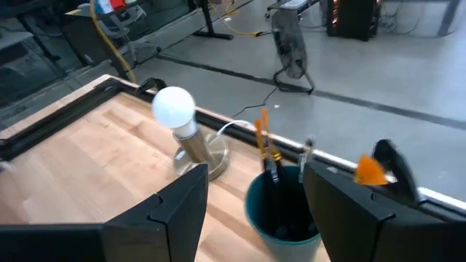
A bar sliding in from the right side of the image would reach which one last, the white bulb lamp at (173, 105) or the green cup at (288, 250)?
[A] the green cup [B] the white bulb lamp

B

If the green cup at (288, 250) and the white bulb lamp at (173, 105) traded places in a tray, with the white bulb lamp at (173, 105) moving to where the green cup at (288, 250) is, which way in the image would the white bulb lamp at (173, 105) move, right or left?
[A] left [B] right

B

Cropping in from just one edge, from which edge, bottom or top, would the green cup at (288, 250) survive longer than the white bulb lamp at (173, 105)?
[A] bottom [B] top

B

